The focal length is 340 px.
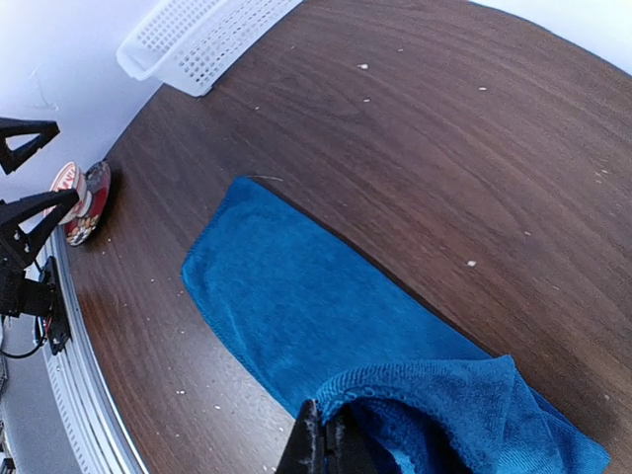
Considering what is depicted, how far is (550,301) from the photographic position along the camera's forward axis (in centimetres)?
21.0

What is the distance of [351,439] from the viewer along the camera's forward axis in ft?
0.22

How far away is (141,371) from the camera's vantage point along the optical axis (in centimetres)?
33.9

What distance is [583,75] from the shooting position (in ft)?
0.81

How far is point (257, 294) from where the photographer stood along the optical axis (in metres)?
0.31

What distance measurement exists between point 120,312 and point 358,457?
42.7 cm

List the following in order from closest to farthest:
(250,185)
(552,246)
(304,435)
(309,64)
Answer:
(304,435), (552,246), (250,185), (309,64)

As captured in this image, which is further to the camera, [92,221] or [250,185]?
[92,221]

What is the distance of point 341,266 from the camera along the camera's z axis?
28.4 cm

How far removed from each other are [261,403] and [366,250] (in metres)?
0.17

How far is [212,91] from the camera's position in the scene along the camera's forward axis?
17.81 inches

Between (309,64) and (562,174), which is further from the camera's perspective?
(309,64)

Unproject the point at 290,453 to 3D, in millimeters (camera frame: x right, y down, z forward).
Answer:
(-7, 48, 63)

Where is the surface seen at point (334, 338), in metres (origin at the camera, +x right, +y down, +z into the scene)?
(0.011, 0.085, 0.266)

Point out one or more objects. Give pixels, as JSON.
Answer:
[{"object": "terry hem", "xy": [425, 379]}]

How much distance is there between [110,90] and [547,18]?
28.32 inches

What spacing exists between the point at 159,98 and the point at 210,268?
1.236ft

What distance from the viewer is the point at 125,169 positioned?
0.48 m
